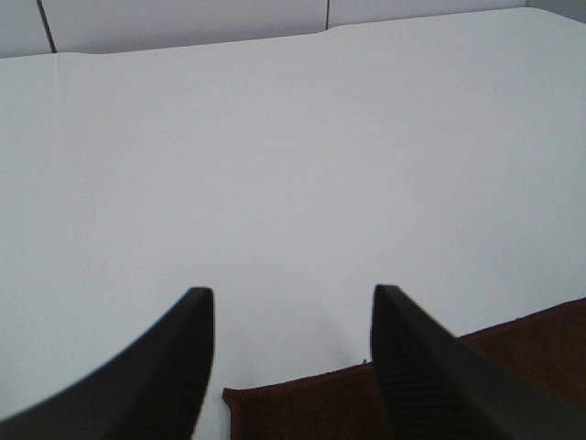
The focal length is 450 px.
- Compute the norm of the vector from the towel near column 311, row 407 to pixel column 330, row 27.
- ~64.7 cm
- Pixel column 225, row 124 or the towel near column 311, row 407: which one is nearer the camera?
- the towel near column 311, row 407
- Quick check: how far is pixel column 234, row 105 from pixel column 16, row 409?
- ~36.2 cm
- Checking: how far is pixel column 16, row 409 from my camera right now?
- ~22.7 cm
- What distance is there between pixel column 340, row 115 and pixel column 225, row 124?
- ~12.5 cm
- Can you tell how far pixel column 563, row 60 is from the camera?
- ~63.3 cm
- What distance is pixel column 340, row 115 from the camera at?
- ~49.5 cm
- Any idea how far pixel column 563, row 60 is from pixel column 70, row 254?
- ~66.0 cm
